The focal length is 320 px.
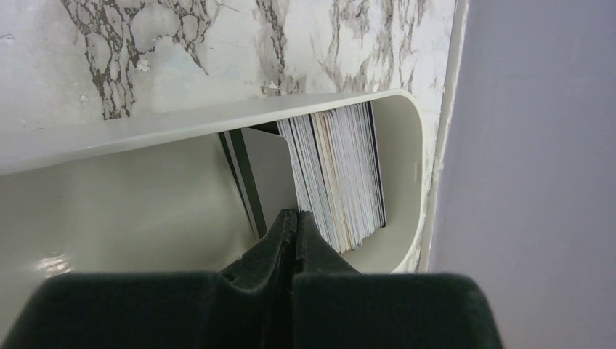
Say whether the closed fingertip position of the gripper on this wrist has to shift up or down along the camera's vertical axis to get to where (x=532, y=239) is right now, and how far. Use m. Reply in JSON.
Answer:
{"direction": "down", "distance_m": 0.048}

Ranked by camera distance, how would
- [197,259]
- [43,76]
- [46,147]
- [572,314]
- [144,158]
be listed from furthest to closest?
[572,314], [197,259], [144,158], [43,76], [46,147]

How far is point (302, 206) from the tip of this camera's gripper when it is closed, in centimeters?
0.5

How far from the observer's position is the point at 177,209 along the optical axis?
0.553ft

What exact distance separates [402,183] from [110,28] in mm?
169

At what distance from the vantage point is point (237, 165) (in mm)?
173

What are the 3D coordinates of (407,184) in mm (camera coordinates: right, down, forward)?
(59, 5, 192)

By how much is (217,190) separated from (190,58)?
0.237 feet

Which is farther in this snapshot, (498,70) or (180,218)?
(498,70)

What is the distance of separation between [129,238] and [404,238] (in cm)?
15.3

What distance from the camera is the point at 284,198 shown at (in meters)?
0.152

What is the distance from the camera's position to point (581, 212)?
0.298m

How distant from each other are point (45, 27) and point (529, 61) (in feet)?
1.300

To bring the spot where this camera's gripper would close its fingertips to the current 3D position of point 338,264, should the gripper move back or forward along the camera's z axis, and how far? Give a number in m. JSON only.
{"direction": "back", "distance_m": 0.066}

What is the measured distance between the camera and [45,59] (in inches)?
4.80

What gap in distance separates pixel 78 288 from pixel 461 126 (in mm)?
415

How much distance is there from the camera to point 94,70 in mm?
133

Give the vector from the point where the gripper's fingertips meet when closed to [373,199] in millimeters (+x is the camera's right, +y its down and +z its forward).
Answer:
(44, -5, 44)

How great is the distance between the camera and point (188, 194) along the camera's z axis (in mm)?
171

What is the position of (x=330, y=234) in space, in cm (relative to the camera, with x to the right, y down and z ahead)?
(1.1, 3.2, 17.2)

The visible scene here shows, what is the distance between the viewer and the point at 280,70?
199mm

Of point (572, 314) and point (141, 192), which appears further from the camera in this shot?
point (572, 314)

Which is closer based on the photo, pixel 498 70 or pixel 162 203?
pixel 162 203

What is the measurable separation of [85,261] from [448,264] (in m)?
0.391

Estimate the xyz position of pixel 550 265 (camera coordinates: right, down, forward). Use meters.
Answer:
(0.246, 0.091, 0.319)

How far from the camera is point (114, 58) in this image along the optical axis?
13.7 centimetres

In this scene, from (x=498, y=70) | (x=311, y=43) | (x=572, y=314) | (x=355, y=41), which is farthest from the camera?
(x=498, y=70)
